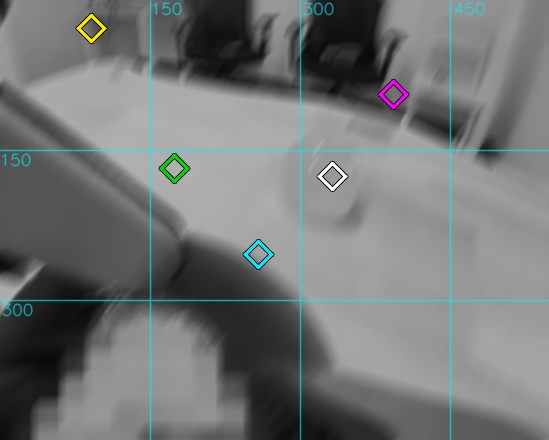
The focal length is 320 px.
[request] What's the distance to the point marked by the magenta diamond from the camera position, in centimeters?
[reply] 220.9 centimeters
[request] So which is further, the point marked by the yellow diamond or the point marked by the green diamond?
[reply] The point marked by the yellow diamond
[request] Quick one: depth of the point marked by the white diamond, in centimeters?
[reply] 30.4 centimeters
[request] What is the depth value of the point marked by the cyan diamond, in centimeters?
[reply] 27.8 centimeters
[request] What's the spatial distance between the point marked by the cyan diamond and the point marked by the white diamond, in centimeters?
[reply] 9.9 centimeters
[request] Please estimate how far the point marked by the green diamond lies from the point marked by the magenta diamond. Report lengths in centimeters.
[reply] 222.6 centimeters
